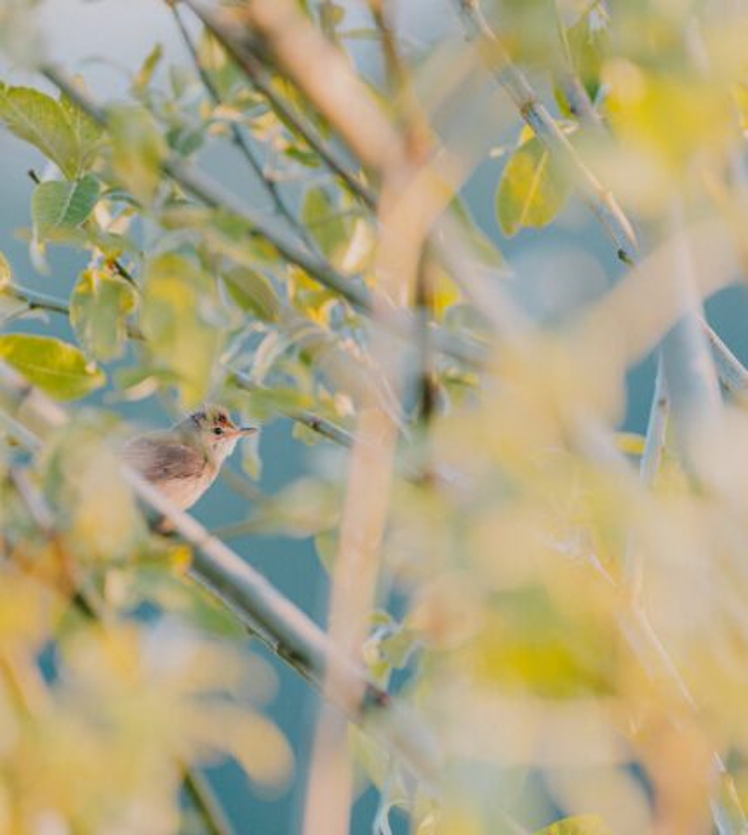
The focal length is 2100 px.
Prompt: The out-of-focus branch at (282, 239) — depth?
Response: roughly 1.46 metres

